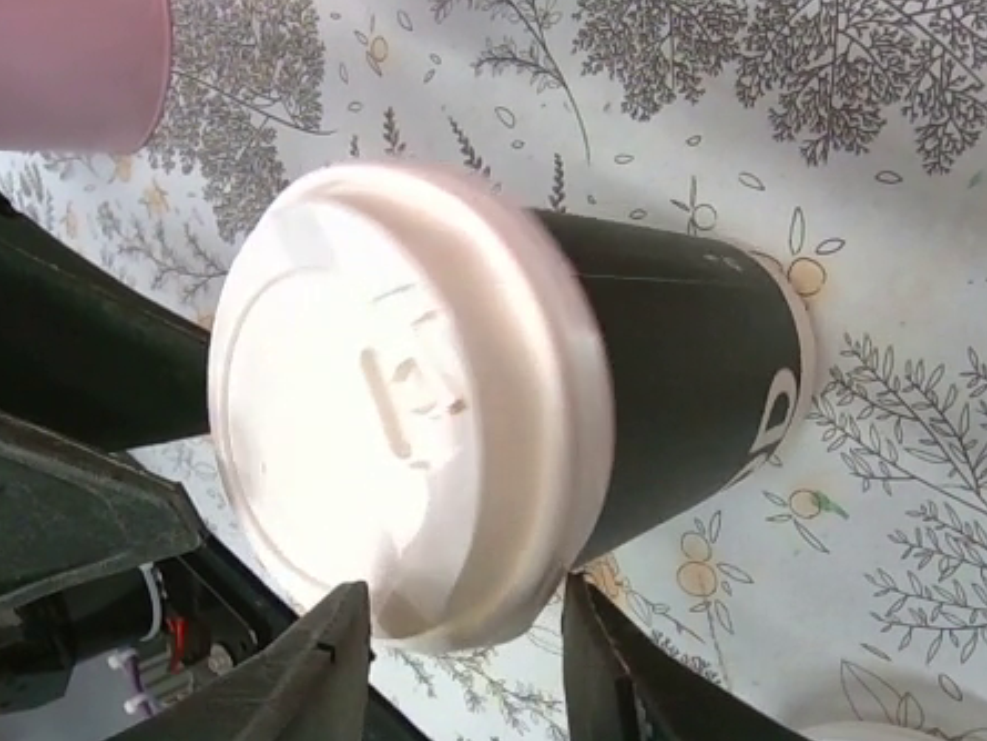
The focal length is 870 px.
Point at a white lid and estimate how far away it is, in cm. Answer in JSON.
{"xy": [415, 413], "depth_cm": 13.5}
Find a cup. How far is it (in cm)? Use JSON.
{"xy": [32, 47], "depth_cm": 32.5}
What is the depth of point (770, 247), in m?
0.218
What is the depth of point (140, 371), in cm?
20.8
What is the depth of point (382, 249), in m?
0.130
